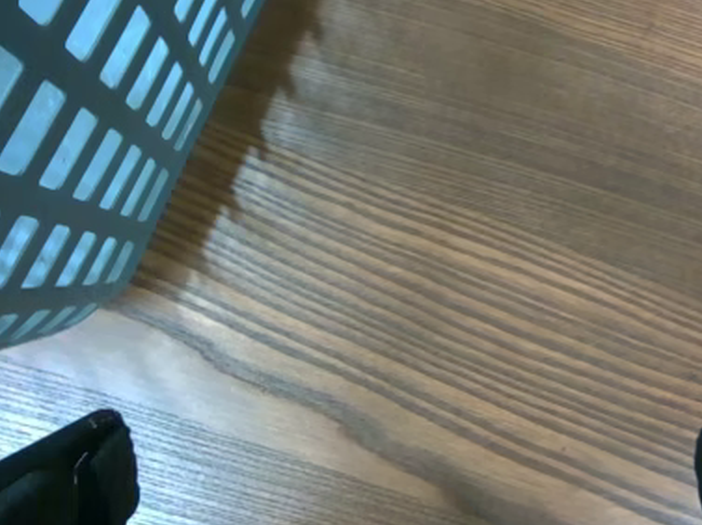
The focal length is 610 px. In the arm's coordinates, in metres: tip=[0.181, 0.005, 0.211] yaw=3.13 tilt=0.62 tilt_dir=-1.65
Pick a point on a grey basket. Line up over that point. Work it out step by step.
Grey basket: at (41, 12)
Where the gripper would land: (402, 360)
Gap right in the picture ≈ -0.094 m
Gap up in the picture ≈ 0.094 m
Picture right, in the arm's axes = (cos(yaw), sin(yaw)) = (cos(3.13), sin(3.13)) = (-1.000, 0.012)
Picture up, in the arm's axes = (-sin(yaw), cos(yaw)) = (-0.012, -1.000)
Move = gap right × picture right + gap up × picture up = -0.094 × (-1.000, 0.012) + 0.094 × (-0.012, -1.000) = (0.093, -0.095) m
New position = tip + move = (0.181, 0.005) + (0.093, -0.095) = (0.274, -0.090) m
Length of the move = √(0.093² + (-0.095)²) = 0.133 m
Already lined up (within 0.02 m)? 0.133 ≥ 0.02, so no
